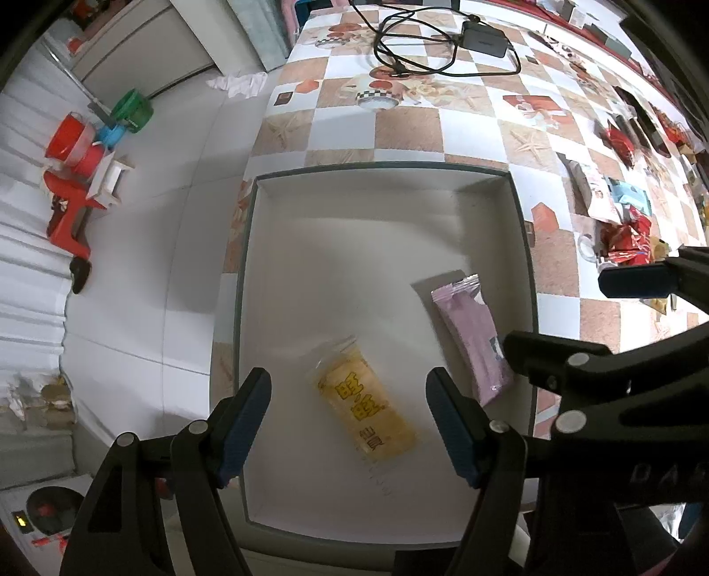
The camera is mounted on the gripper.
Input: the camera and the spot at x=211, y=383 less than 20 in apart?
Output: yes
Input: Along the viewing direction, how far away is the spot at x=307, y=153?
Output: 24.2 cm
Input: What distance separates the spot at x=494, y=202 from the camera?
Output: 20.2 cm
